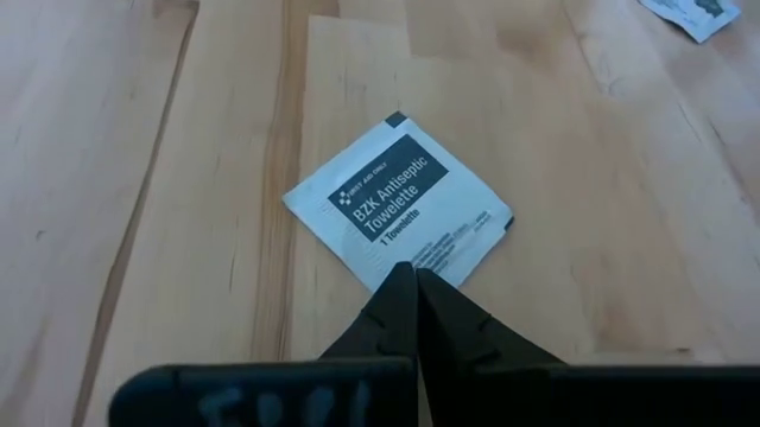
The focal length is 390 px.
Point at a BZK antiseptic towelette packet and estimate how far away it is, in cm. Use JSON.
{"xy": [399, 215], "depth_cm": 11.6}
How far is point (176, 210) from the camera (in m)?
0.106
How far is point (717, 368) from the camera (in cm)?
3.6
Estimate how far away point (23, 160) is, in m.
0.106
